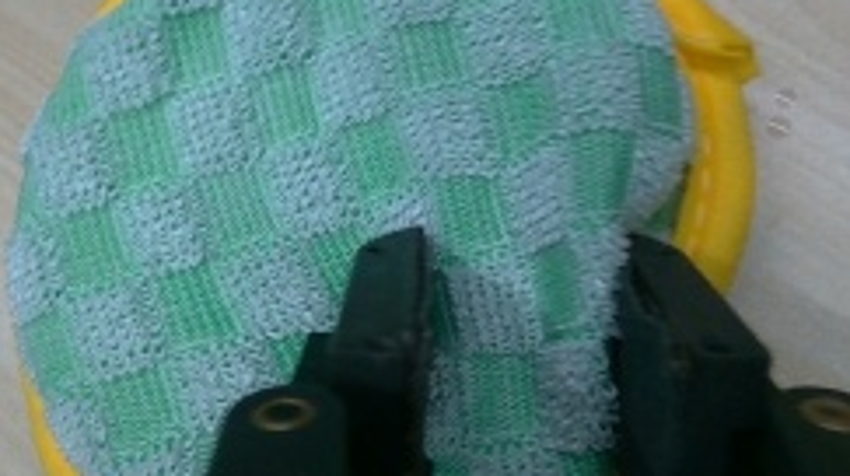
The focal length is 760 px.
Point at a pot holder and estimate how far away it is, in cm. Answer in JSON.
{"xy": [404, 54], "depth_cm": 9.4}
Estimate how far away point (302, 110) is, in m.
0.098
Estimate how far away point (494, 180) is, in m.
0.090
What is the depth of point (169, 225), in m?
0.094
